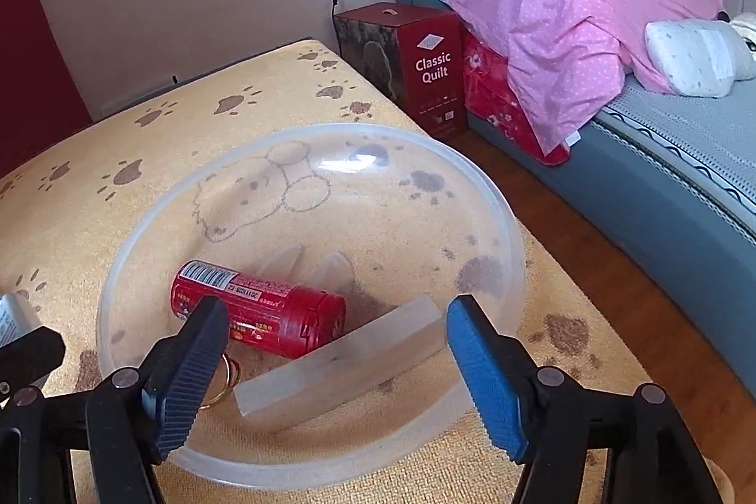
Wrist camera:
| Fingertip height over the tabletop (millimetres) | 53 |
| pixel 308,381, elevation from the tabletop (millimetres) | 29 |
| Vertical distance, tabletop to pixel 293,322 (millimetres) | 29 |
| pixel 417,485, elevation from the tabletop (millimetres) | 0 |
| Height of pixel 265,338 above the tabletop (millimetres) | 23 |
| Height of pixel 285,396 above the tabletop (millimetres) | 30 |
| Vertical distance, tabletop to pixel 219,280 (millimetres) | 33 |
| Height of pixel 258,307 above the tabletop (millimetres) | 31 |
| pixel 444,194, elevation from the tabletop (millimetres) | 0 |
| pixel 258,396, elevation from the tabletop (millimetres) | 30 |
